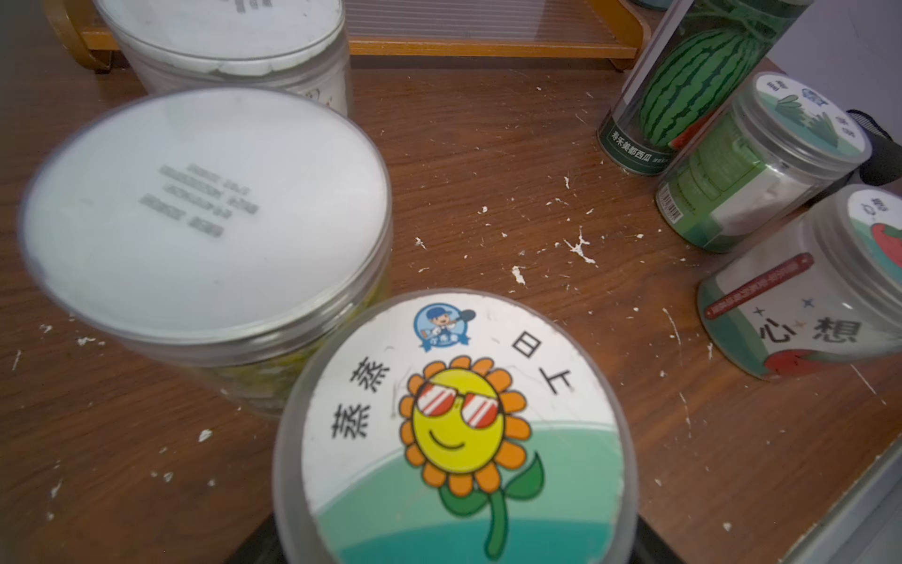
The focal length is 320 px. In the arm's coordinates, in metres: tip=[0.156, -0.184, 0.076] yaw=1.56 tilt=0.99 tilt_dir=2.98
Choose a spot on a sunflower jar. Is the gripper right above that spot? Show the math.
Sunflower jar: at (459, 429)
Going straight down, the gripper lands at: (451, 484)
Offset right in the image ~ -0.006 m (measured in the arm's xy plane; from this camera angle, the point appears right of the landing spot)
Offset up in the image ~ 0.009 m
Image right, in the arm's axes = (cos(yaw), sin(yaw)) = (cos(1.56), sin(1.56)) = (0.011, 1.000)
Image up, in the arm's axes = (-sin(yaw), cos(yaw)) = (-1.000, 0.011)
Move = offset right * image right + offset up * image up = -0.006 * (0.011, 1.000) + 0.009 * (-1.000, 0.011) = (-0.009, -0.006) m
Target = tip + move = (0.156, -0.184) + (-0.009, -0.006) = (0.147, -0.190) m
Length of the move = sqrt((-0.009)**2 + (-0.006)**2) = 0.011 m
Lined up (within 0.02 m)? 0.011 < 0.02, so yes
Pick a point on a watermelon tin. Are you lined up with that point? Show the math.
Watermelon tin: at (693, 83)
Going straight down, the gripper lands at: (451, 484)
Offset right in the image ~ 0.174 m
Offset up in the image ~ 0.237 m
Image right, in the arm's axes = (cos(yaw), sin(yaw)) = (cos(1.56), sin(1.56)) = (0.011, 1.000)
Image up, in the arm's axes = (-sin(yaw), cos(yaw)) = (-1.000, 0.011)
Move = offset right * image right + offset up * image up = 0.174 * (0.011, 1.000) + 0.237 * (-1.000, 0.011) = (-0.235, 0.177) m
Target = tip + move = (0.156, -0.184) + (-0.235, 0.177) = (-0.079, -0.007) m
Length of the move = sqrt((-0.235)**2 + 0.177**2) = 0.294 m
Lined up (within 0.02 m)? 0.294 >= 0.02, so no
